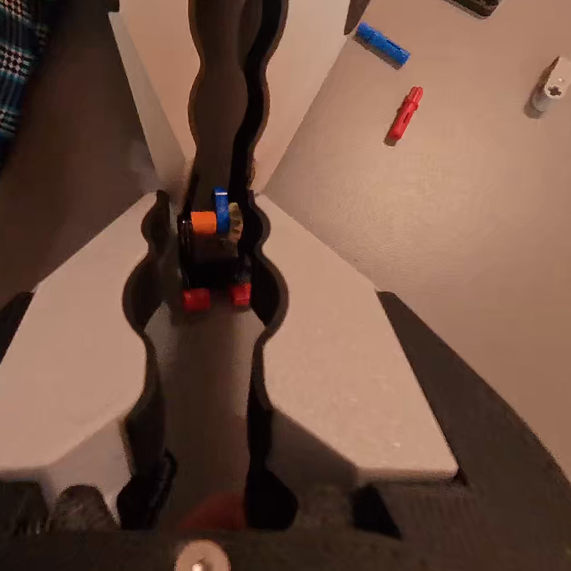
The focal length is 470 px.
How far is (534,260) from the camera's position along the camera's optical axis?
184 millimetres

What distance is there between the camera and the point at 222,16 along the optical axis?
187mm

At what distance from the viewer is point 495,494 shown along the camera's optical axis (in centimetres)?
6.9

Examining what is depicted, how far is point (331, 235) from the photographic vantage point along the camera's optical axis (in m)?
0.174

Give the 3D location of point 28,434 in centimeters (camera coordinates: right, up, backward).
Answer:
(-3.7, -2.1, -6.4)

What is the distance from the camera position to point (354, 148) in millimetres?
183

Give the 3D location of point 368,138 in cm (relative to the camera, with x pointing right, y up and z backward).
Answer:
(3.0, 5.8, -18.5)

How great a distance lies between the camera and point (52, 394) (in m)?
0.070

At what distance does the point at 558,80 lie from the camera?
193 millimetres

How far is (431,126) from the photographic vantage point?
0.624 feet

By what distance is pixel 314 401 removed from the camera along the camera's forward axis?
7.6cm

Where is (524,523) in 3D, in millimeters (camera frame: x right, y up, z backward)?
(28, -28, -66)
